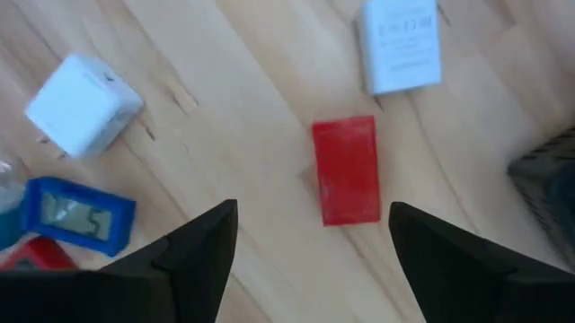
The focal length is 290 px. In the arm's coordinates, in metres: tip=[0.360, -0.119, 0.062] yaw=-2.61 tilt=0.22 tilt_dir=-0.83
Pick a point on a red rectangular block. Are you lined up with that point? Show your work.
Red rectangular block: at (347, 169)
Spot straight below the gripper: (310, 176)
Offset right in the picture ≈ 0.020 m
Offset up in the picture ≈ 0.008 m
Picture right, in the arm's axes = (cos(yaw), sin(yaw)) = (cos(-2.61), sin(-2.61)) = (-0.862, -0.507)
Picture up, in the arm's axes = (-sin(yaw), cos(yaw)) = (0.507, -0.862)
Move = offset right × picture right + offset up × picture up = 0.020 × (-0.862, -0.507) + 0.008 × (0.507, -0.862) = (-0.013, -0.017) m
Goal = tip + move = (0.360, -0.119) + (-0.013, -0.017) = (0.347, -0.136) m
Distance to move = √((-0.013)² + (-0.017)²) = 0.021 m
Lined up (within 0.02 m)? 0.021 ≥ 0.02, so no
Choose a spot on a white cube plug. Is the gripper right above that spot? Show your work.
White cube plug: at (83, 106)
Spot straight below the gripper: (310, 176)
Offset right in the picture ≈ -0.121 m
Offset up in the picture ≈ 0.042 m
Picture right, in the arm's axes = (cos(yaw), sin(yaw)) = (cos(-2.61), sin(-2.61)) = (-0.862, -0.507)
Picture up, in the arm's axes = (-sin(yaw), cos(yaw)) = (0.507, -0.862)
Move = offset right × picture right + offset up × picture up = -0.121 × (-0.862, -0.507) + 0.042 × (0.507, -0.862) = (0.126, 0.025) m
Goal = tip + move = (0.360, -0.119) + (0.126, 0.025) = (0.486, -0.094) m
Distance to move = √(0.126² + 0.025²) = 0.128 m
Lined up (within 0.02 m)? 0.128 ≥ 0.02, so no
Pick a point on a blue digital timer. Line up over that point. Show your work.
Blue digital timer: at (76, 213)
Spot straight below the gripper: (310, 176)
Offset right in the picture ≈ -0.144 m
Offset up in the picture ≈ -0.022 m
Picture right, in the arm's axes = (cos(yaw), sin(yaw)) = (cos(-2.61), sin(-2.61)) = (-0.862, -0.507)
Picture up, in the arm's axes = (-sin(yaw), cos(yaw)) = (0.507, -0.862)
Move = offset right × picture right + offset up × picture up = -0.144 × (-0.862, -0.507) + (-0.022) × (0.507, -0.862) = (0.113, 0.092) m
Goal = tip + move = (0.360, -0.119) + (0.113, 0.092) = (0.473, -0.027) m
Distance to move = √(0.113² + 0.092²) = 0.146 m
Lined up to begin with (within 0.02 m)? 0.146 ≥ 0.02, so no
